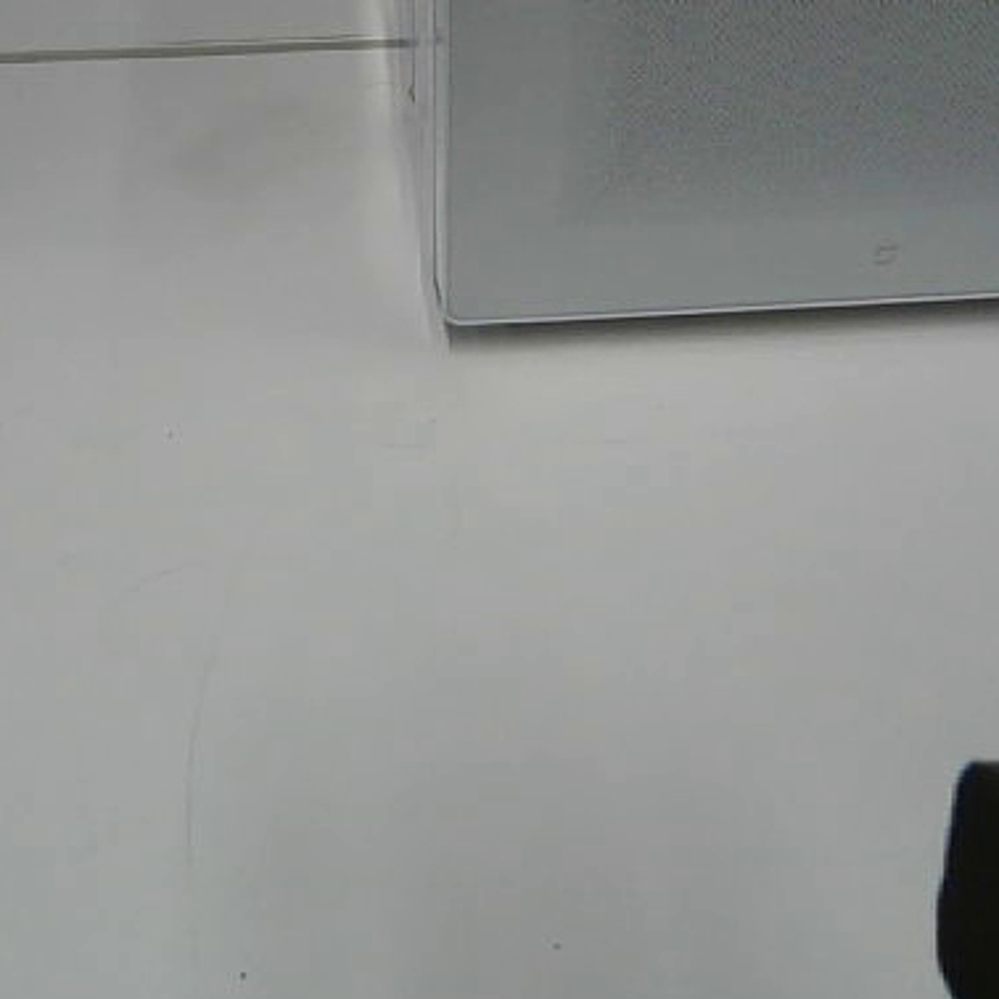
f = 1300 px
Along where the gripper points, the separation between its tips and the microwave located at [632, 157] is 40.6 centimeters.
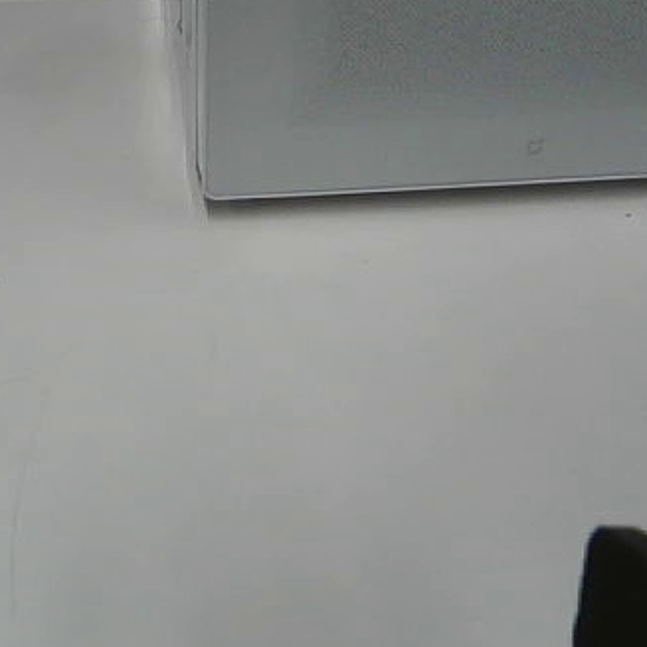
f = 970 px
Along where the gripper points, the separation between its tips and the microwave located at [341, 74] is 40.4 centimeters.
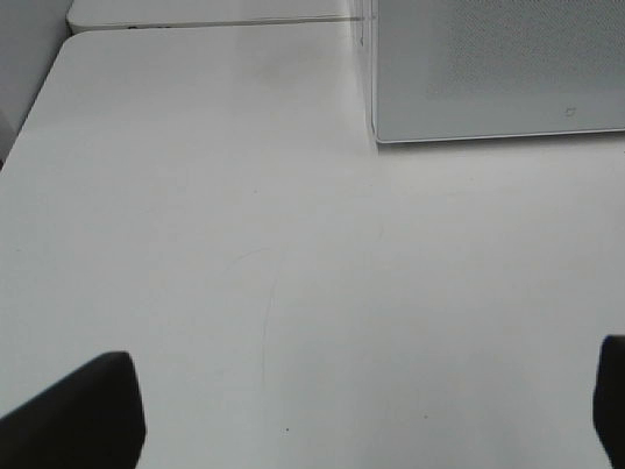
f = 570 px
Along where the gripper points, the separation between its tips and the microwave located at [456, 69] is 40.3 centimeters.
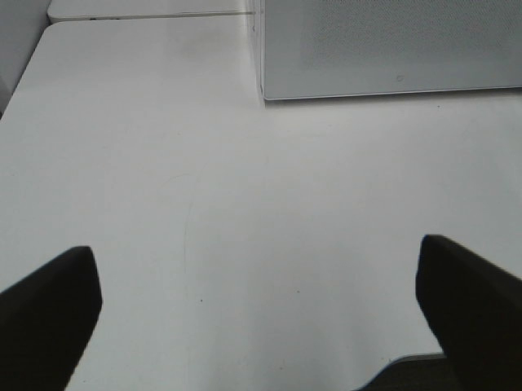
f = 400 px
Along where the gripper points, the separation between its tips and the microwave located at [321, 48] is 40.5 centimeters.
